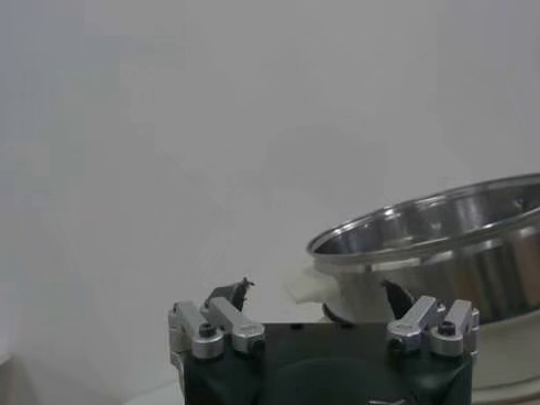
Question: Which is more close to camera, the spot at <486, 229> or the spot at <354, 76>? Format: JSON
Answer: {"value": "spot at <486, 229>"}

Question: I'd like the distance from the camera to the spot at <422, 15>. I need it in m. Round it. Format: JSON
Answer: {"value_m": 0.69}

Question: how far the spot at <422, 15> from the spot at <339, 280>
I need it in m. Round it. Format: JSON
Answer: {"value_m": 0.61}

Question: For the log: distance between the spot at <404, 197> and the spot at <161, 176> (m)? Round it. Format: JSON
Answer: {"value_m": 0.48}

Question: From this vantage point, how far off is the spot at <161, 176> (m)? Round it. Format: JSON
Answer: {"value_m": 0.70}

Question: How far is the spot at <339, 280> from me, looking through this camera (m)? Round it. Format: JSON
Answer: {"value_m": 0.33}

